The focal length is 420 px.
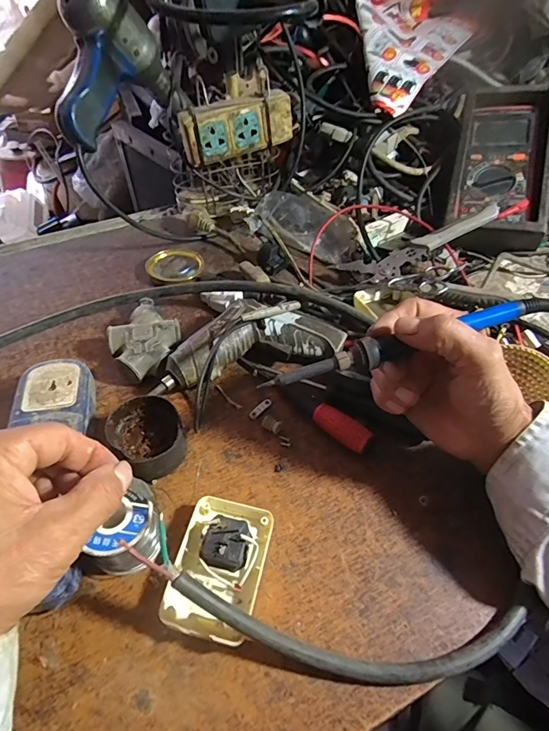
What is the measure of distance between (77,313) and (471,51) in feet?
2.893

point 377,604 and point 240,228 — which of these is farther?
point 240,228

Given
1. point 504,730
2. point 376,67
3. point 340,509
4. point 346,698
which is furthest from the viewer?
point 376,67

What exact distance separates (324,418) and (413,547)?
0.402ft

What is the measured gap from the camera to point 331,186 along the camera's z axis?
58.0cm

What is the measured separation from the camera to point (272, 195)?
554 millimetres

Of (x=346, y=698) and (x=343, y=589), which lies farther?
(x=343, y=589)

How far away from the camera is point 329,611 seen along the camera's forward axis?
0.281 metres

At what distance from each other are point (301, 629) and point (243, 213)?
1.562 feet

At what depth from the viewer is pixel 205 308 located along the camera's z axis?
0.475m

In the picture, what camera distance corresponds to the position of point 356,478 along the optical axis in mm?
347

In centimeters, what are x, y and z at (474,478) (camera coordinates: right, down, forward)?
(16.4, 9.3, 33.8)

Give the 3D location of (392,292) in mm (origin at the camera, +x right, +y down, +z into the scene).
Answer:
(133, -81, 472)

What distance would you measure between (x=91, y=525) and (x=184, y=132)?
0.454 m

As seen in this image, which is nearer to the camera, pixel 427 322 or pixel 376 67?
pixel 427 322

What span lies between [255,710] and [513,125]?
0.663 metres

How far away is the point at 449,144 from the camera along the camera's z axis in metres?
0.546

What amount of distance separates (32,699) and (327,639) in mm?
185

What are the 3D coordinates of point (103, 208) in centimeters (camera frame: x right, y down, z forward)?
(-67.9, -61.9, 168.1)

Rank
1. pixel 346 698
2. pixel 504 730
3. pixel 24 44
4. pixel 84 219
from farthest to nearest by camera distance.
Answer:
pixel 84 219 → pixel 24 44 → pixel 504 730 → pixel 346 698

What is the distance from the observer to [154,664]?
0.257 meters

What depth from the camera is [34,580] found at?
0.175 m

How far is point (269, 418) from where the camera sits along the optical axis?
1.217 ft
